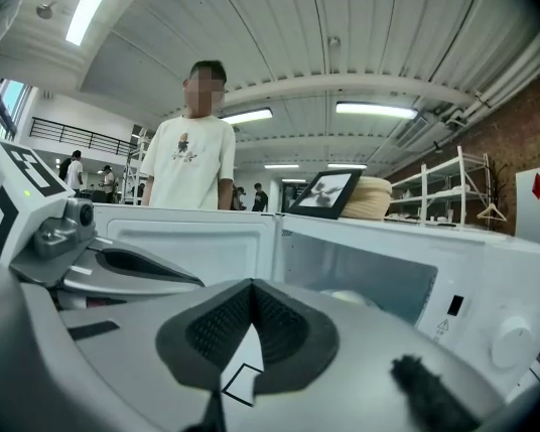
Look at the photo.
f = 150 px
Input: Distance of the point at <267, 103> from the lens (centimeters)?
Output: 219.9 cm
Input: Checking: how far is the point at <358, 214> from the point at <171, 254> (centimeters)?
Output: 37.7 cm
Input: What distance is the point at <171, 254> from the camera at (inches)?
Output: 9.2 in
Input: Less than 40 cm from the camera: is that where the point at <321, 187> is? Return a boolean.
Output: true
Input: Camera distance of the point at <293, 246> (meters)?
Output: 0.372 m
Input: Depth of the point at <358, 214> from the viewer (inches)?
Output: 12.4 in
